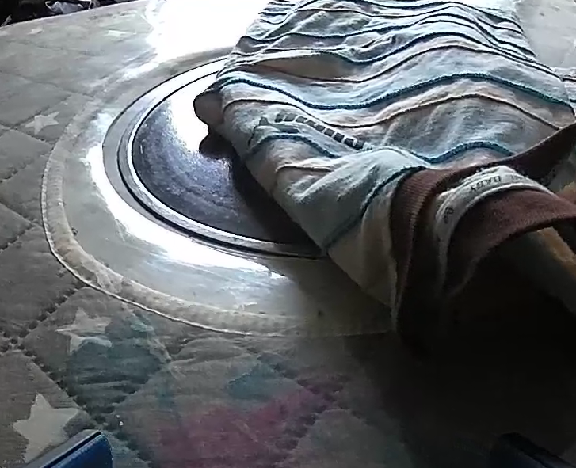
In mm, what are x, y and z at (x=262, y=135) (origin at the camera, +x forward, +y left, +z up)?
(266, 12, 45)

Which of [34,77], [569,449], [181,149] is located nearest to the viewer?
[569,449]

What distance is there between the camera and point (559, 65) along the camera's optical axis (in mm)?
406

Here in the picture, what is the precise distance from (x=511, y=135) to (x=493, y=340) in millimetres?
97

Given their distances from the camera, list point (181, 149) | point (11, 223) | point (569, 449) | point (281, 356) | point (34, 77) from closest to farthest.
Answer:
point (569, 449) < point (281, 356) < point (11, 223) < point (181, 149) < point (34, 77)

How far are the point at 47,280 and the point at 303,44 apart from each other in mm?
263

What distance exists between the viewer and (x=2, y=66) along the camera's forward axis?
45.1cm

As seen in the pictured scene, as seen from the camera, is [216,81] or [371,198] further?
[216,81]

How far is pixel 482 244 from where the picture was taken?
0.468ft

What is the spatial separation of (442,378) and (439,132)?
0.12 metres

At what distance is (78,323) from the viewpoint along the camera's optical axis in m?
0.21

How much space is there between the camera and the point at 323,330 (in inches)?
7.90

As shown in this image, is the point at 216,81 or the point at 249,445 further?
the point at 216,81

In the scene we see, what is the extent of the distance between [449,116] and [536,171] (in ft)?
0.24

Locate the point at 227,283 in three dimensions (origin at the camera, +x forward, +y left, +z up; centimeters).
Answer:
(21.9, 2.3, -1.9)

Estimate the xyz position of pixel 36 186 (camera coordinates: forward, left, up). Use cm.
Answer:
(28.8, 13.2, 2.7)

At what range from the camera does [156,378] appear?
0.18m

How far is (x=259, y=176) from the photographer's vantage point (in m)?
0.26

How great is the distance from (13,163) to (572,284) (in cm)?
29.1

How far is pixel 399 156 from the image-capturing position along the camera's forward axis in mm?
206

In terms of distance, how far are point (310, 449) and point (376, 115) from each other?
0.19 metres

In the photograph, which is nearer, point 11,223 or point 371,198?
point 371,198

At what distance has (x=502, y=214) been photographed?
0.14m
